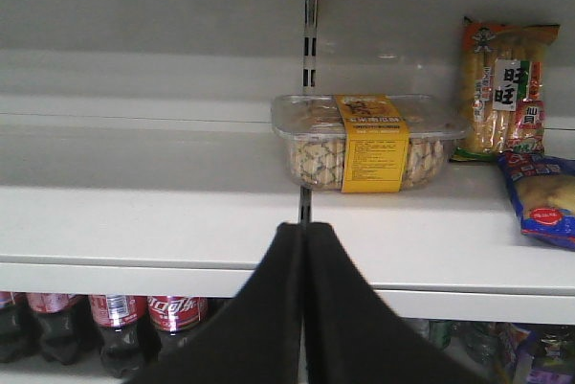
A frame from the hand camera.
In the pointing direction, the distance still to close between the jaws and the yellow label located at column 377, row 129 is 414mm.
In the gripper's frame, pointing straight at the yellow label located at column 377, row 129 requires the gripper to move down.
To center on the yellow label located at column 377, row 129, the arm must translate right.
